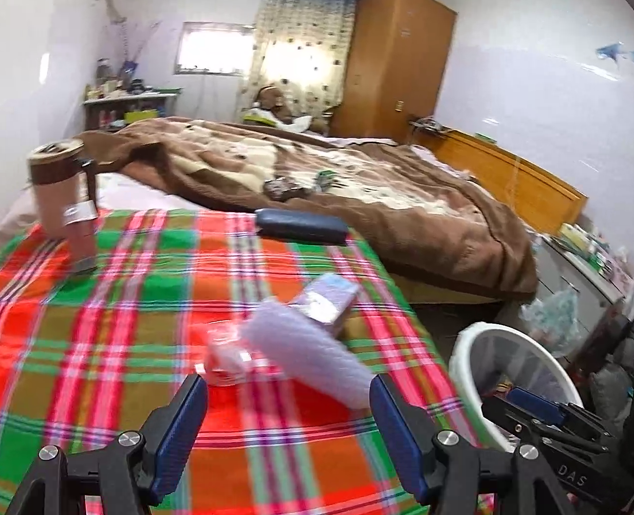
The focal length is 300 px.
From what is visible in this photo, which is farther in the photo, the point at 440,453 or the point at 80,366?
the point at 80,366

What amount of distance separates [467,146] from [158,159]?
5.897ft

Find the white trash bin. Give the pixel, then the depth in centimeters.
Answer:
(490, 353), 37.9 centimeters

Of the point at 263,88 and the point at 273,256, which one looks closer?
the point at 273,256

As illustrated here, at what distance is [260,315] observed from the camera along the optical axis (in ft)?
0.67

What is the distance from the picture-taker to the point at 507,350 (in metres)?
0.38

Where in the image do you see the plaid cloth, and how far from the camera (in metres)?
(100, 348), 0.199 metres

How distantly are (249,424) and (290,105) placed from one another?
2774mm

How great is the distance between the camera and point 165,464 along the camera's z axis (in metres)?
0.06

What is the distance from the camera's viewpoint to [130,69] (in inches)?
72.16

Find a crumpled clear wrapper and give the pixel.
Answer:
(227, 353)

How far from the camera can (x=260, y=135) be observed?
1526 millimetres

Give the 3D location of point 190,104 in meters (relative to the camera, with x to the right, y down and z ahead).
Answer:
(-1.081, -1.417, 2.265)

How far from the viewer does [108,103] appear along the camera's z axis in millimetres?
1747

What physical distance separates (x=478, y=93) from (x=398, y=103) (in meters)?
0.63

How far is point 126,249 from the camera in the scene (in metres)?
0.33

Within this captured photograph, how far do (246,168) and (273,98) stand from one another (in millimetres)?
1836

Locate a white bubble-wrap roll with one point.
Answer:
[309,356]

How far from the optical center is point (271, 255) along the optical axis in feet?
1.28

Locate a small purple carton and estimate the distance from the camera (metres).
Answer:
(329, 302), 0.247 metres

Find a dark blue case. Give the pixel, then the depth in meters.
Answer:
[302,226], 0.448 meters

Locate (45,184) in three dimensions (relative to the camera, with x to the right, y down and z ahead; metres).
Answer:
(-0.356, -0.117, 0.269)

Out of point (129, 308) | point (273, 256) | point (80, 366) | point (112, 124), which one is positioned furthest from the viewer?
point (112, 124)
